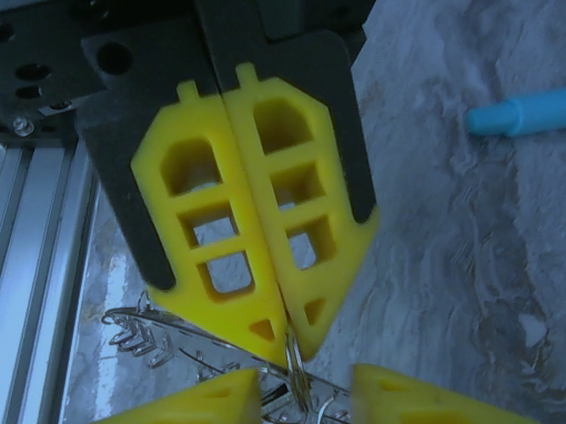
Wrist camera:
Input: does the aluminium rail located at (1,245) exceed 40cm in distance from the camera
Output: no
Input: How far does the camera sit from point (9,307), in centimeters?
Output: 27.2cm
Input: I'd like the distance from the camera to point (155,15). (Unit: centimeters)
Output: 8.7cm
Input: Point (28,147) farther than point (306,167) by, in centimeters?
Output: 23.7cm
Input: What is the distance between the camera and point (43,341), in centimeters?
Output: 26.3cm
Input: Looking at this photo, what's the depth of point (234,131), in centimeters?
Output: 8.5cm
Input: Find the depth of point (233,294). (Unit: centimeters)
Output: 9.4cm
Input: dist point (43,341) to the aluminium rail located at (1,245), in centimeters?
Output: 7.5cm
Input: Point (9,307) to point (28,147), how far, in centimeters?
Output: 12.3cm
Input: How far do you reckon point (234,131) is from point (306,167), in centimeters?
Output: 1.6cm
